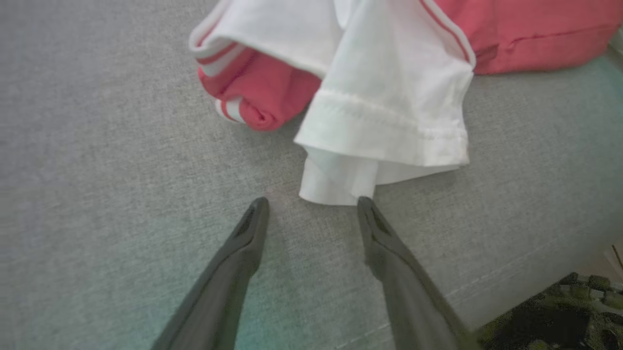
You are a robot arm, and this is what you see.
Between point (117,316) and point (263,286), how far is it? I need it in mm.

53 millimetres

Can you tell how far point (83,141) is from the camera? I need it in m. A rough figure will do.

0.10 metres

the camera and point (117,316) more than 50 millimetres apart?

yes

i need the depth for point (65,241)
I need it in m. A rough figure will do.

0.09 metres

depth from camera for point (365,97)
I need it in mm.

79 millimetres

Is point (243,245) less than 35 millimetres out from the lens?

no

